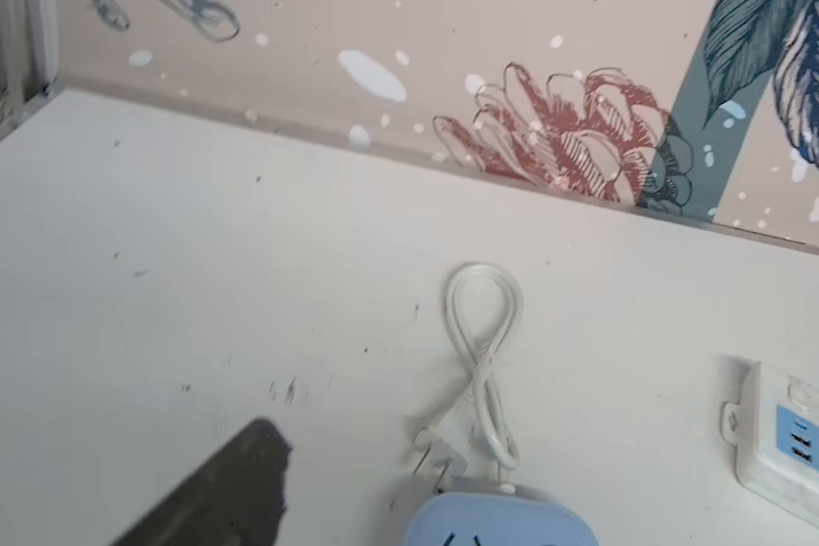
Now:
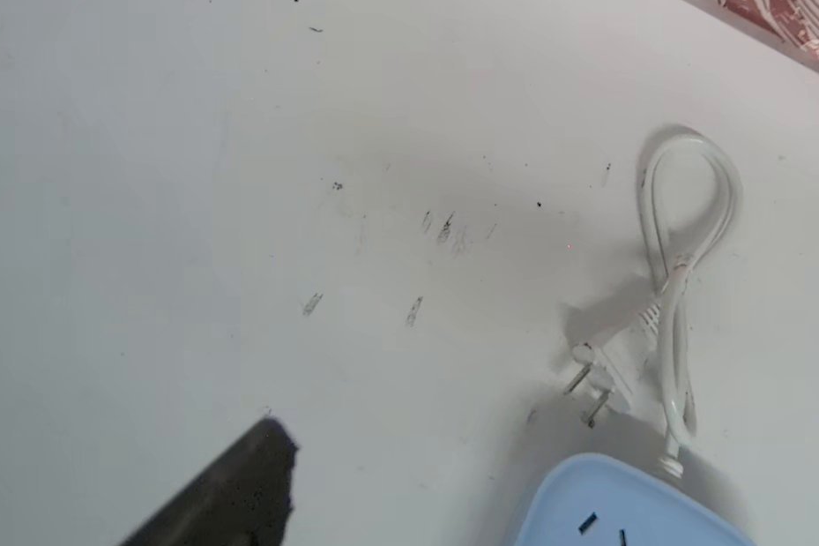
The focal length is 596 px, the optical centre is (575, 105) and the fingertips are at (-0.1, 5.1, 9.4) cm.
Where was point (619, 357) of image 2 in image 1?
[451, 431]
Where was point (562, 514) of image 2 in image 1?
[427, 542]
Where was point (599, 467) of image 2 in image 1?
[448, 500]
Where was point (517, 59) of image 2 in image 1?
[325, 250]
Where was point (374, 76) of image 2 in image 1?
[203, 294]
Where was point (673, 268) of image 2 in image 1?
[480, 358]
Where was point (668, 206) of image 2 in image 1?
[470, 321]
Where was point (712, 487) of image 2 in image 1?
[539, 496]
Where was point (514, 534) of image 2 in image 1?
out of view
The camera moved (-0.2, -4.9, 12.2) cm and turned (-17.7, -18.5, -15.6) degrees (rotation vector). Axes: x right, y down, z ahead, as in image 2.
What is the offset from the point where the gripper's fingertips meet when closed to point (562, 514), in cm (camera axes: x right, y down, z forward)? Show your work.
Match in image 1: (427, 542)
Lens distortion: small
Without the rotation = (427, 542) rotated by (17.7, 18.5, 15.6) degrees = (559, 273)
Parallax in y = 273 - 514 = -241 px
Pixels from centre = 273 - 105 = 168 px
Depth = (focal length * move down - pixels from centre * move ahead) / parallax = (596 * (-4.9) - 168 * 12.2) / (-241) = (-2920.4 - 2049.6) / (-241) = -4970 / (-241) = 20.6 cm
Right of the camera ~ -0.5 cm
Down from the camera ~ 13.3 cm
From the fingertips = (right, down, depth) - fingertips = (-0.5, 13.3, 20.6) - (-0.1, 5.1, 9.4) = (-0.4, 8.2, 11.2) cm
Is that point where the fingertips would close? no
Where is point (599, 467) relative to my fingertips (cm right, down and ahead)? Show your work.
Match in image 1: (448, 500)
Lens distortion: small
Without the rotation = (448, 500) rotated by (17.7, 18.5, 15.6) degrees = (583, 251)
Parallax in y = 251 - 467 = -216 px
Pixels from centre = 251 - 105 = 146 px
Depth = (focal length * move down - pixels from centre * move ahead) / parallax = (596 * (-4.9) - 146 * 12.2) / (-216) = (-2920.4 - 1781.2) / (-216) = -4701.6 / (-216) = 21.8 cm
Right of the camera ~ 0.9 cm
Down from the camera ~ 12.4 cm
From the fingertips = (right, down, depth) - fingertips = (0.9, 12.4, 21.8) - (-0.1, 5.1, 9.4) = (1.0, 7.3, 12.4) cm
Is that point where the fingertips would close? no
